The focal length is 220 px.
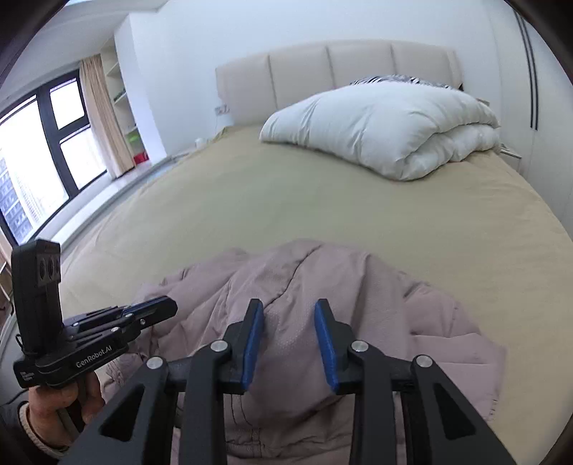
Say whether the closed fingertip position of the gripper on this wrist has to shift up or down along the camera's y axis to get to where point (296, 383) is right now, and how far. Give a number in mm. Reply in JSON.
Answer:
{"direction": "down", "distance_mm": 36}

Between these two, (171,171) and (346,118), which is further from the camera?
(171,171)

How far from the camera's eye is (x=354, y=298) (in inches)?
5.12

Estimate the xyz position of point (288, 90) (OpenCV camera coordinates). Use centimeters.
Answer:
(1.2, -112.2, 128.7)

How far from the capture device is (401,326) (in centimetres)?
12.3

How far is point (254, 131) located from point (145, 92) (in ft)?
3.734

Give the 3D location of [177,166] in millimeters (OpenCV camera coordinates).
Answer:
(-584, -433, 1015)

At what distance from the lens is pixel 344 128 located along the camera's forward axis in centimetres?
50.7

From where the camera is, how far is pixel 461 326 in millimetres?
150

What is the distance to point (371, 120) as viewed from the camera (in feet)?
1.427

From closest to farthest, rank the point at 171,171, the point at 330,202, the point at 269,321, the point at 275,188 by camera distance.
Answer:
the point at 269,321 → the point at 330,202 → the point at 275,188 → the point at 171,171

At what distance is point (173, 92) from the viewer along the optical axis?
1.398 meters

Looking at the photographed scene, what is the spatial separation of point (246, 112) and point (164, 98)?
80.5 centimetres

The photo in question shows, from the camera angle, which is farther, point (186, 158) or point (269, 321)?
point (186, 158)

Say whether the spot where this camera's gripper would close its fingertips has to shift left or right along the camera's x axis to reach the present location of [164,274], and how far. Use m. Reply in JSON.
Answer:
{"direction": "left", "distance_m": 0.231}

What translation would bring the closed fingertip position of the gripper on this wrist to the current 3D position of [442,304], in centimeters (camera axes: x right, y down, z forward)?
(15.0, 2.0, 4.0)

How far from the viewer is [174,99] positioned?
4.726ft

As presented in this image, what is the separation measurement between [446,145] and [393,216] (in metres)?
0.346

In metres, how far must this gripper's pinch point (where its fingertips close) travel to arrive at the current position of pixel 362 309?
0.048

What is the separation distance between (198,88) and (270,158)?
1.514 metres

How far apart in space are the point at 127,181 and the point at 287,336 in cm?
194.2

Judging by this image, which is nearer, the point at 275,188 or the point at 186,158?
the point at 275,188

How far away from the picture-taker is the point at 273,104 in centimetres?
138.1

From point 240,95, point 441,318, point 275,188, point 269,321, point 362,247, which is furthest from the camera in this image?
point 240,95

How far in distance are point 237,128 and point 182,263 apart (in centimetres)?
145.5

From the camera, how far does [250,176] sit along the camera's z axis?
637 millimetres

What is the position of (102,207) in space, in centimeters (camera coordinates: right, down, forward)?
(-130.9, -27.7, 112.9)
